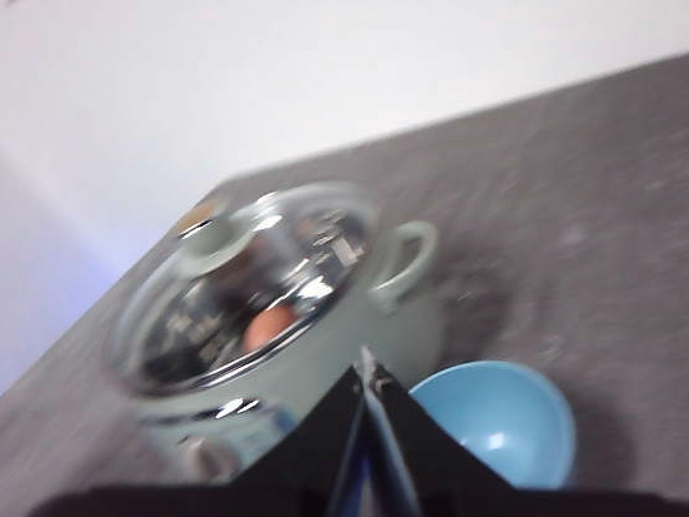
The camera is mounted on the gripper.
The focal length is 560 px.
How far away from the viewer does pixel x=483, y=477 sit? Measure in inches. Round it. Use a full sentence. From the lens, pixel x=483, y=477 is about 3 in away.
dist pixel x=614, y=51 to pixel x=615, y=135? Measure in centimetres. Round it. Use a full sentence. The segment joining pixel x=614, y=51 and pixel x=615, y=135 has a length of 18 cm.
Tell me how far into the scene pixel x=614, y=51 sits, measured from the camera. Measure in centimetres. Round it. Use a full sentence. Relative to the camera, pixel x=614, y=51 sits at a depth of 70 cm.
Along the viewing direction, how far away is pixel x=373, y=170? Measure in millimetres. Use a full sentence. The z-distance from the camera to pixel x=373, y=170 is 838 mm.
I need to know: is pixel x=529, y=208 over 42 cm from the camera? yes
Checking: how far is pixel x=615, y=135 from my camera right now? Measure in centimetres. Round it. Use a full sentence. In this image, the depth of pixel x=615, y=135 is roughly 59 cm.
